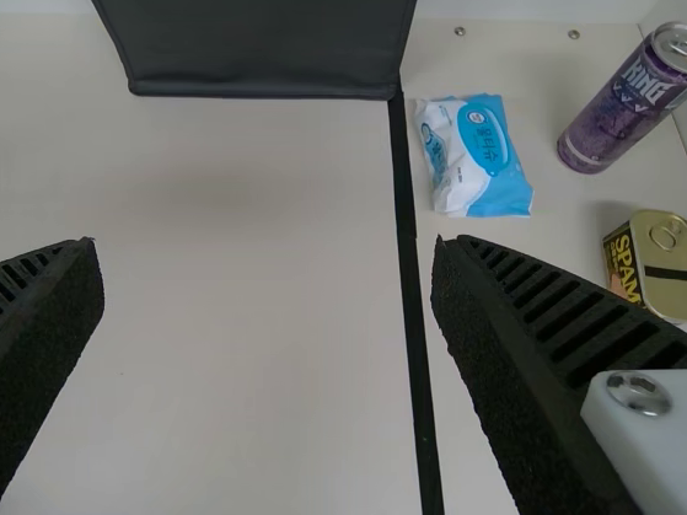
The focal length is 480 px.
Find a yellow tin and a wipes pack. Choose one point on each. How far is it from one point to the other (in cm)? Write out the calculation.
Yellow tin: pixel (651, 259), depth ≈ 41.6 cm
Wipes pack: pixel (476, 156), depth ≈ 44.3 cm
Difference in the image plane ≈ 17.2 cm
Depth difference = 44.3 - 41.6 = 2.7 cm
Straight-line distance = √(difference in the image plane² + depth difference²) = √(17.2² + 2.7²) = 17.4 cm
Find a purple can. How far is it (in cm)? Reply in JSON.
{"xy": [627, 103], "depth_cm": 41.2}
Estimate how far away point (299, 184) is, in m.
0.492
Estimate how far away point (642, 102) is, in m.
0.402
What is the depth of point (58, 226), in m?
0.469
